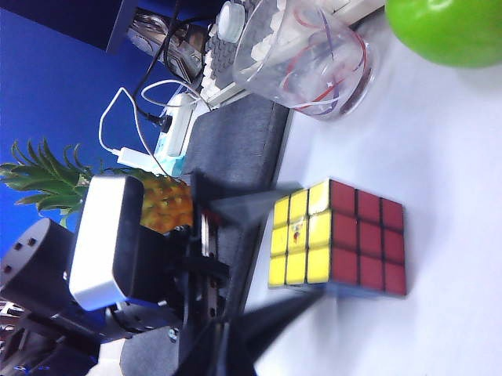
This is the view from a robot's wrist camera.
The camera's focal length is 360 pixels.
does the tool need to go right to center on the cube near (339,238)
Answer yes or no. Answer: Yes.
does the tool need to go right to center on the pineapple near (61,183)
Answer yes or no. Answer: No.
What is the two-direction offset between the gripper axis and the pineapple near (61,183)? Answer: Left 19.8 cm, down 11.1 cm.
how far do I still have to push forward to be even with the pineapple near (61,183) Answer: 25.4 cm.
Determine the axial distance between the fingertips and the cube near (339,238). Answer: 9.0 cm.
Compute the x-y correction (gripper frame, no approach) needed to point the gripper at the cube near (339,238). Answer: Right 5.3 cm, down 4.4 cm.
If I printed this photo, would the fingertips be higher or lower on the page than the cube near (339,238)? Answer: Lower.
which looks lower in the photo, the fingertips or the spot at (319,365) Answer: The spot at (319,365).
